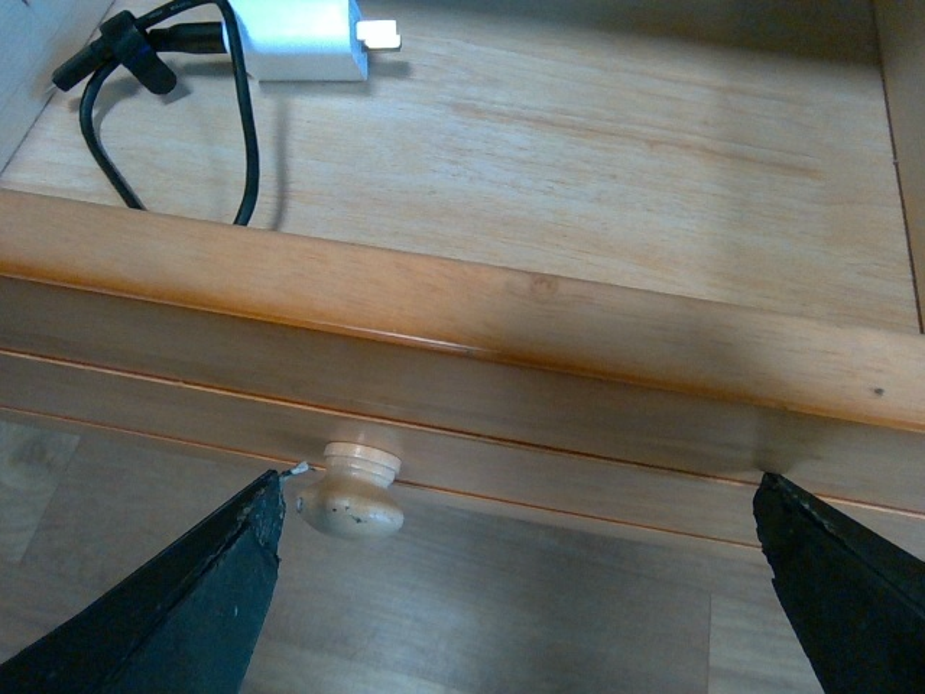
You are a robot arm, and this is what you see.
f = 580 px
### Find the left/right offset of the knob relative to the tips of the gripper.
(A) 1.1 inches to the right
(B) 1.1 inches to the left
(B) 1.1 inches to the left

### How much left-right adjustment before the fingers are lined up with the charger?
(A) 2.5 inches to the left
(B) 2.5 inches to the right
(A) 2.5 inches to the left

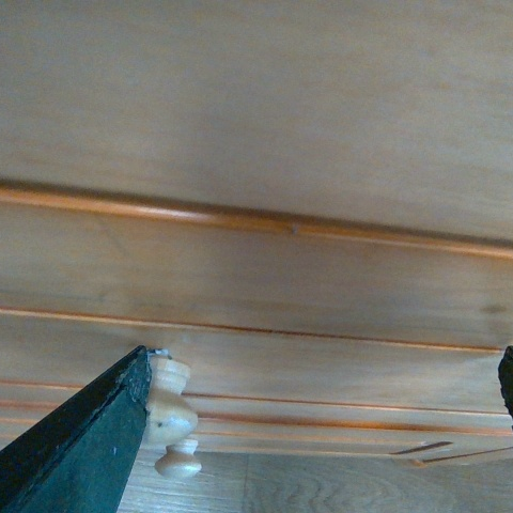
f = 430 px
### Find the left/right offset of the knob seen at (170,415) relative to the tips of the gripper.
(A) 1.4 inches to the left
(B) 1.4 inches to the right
(A) 1.4 inches to the left

